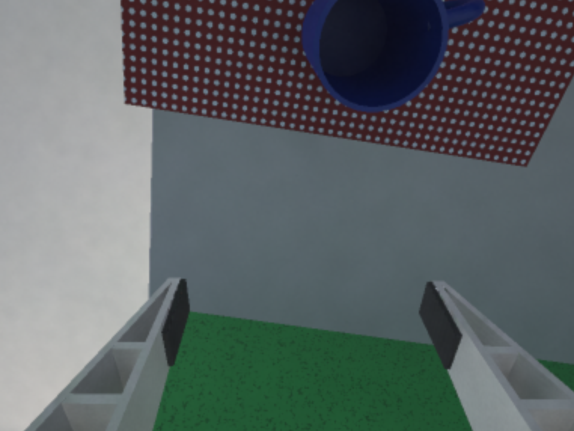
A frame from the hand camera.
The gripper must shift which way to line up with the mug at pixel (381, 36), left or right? Right
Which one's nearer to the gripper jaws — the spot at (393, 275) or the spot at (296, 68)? The spot at (296, 68)
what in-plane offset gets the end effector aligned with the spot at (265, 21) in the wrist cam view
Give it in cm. 1.8cm to the left / 7.3cm up
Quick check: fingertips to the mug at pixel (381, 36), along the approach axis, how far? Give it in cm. Approximately 21.9cm
